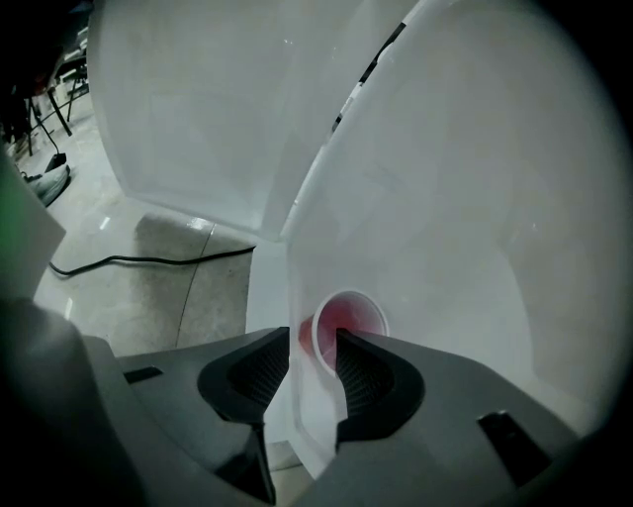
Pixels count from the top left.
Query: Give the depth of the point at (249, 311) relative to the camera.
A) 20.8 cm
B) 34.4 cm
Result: A
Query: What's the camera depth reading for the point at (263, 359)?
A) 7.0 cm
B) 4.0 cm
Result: A
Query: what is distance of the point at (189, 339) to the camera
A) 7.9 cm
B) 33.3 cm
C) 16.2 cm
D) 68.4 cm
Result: C
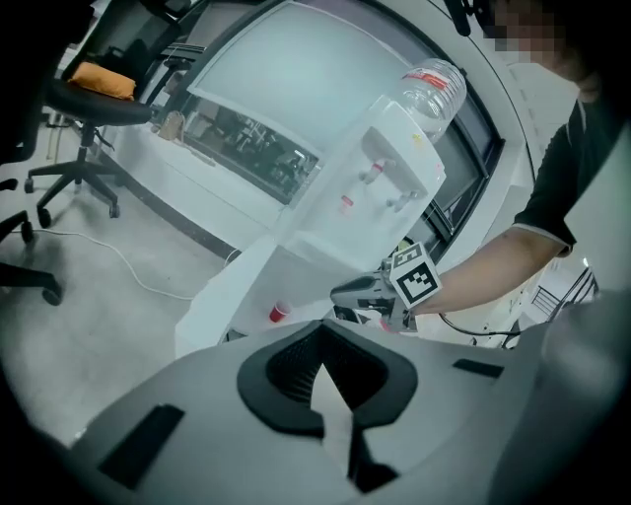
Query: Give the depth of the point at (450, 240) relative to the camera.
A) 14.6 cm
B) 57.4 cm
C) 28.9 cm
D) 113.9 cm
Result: D
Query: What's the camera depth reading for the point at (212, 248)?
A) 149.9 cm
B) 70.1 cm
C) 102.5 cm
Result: B
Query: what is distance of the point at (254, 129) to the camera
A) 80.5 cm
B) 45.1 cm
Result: A
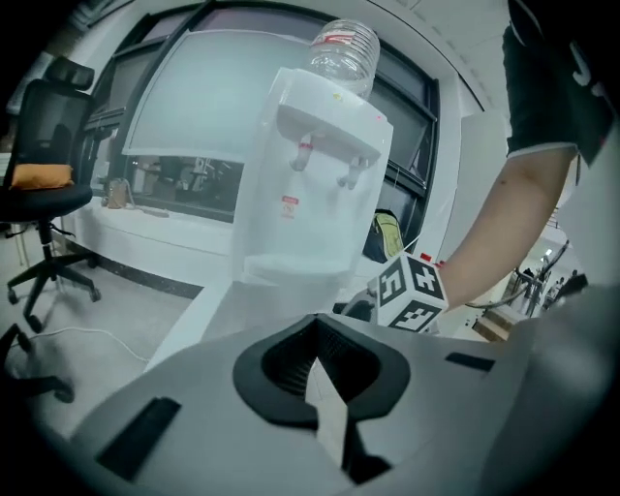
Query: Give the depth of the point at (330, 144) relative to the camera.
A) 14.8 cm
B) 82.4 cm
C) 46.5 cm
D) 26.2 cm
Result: D
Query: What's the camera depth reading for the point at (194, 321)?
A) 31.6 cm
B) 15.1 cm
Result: B
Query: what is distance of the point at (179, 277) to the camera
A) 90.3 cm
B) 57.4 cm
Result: B
